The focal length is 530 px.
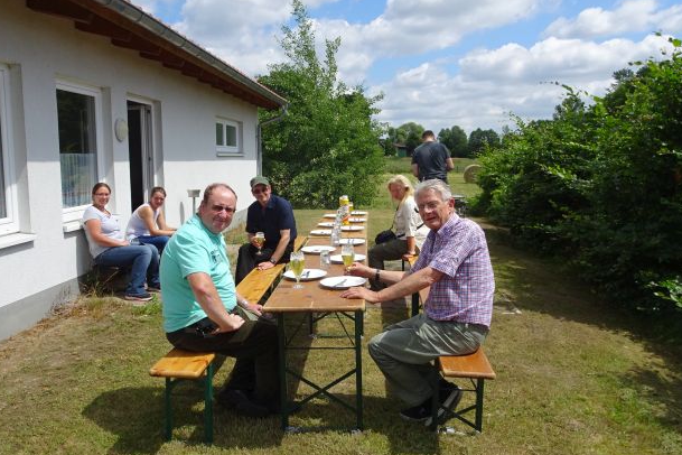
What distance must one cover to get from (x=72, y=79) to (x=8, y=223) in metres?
1.70

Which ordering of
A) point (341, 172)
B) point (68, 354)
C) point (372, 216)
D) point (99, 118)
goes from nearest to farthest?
point (68, 354), point (99, 118), point (372, 216), point (341, 172)

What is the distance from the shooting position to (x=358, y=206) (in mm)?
17312

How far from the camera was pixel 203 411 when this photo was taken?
133 inches

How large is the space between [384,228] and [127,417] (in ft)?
29.9

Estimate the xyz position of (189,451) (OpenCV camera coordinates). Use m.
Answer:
(-0.83, 1.23, 2.90)

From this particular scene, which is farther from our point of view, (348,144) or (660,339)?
(348,144)

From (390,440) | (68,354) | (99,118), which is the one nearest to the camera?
(390,440)

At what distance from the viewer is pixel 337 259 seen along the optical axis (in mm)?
4181

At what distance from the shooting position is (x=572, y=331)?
508 cm

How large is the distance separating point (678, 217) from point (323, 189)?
40.9 feet

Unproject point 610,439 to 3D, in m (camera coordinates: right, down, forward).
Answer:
(1.57, 1.23, 3.15)

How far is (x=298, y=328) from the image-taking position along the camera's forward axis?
440 centimetres

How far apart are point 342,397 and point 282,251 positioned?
194cm

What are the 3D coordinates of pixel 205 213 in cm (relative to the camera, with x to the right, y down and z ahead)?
(-79, -8, 306)

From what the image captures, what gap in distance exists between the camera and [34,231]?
4.59 m

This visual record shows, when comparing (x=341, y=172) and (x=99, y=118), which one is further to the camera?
(x=341, y=172)

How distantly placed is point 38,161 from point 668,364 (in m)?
5.58

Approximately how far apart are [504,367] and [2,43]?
478 centimetres

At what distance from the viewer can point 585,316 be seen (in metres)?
5.57

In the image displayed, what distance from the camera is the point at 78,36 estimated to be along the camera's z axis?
531 centimetres

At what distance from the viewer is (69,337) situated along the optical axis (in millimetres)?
4437

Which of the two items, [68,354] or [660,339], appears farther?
[660,339]
